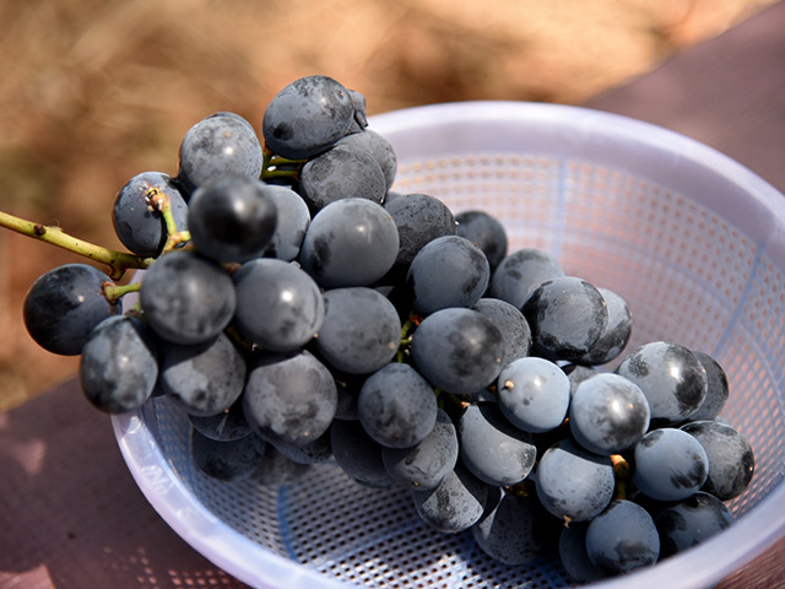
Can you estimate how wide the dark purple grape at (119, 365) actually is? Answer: Approx. 0.6 inches.
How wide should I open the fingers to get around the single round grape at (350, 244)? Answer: Approx. 0.9 inches.
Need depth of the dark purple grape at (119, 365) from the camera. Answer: Approx. 9.6 inches.
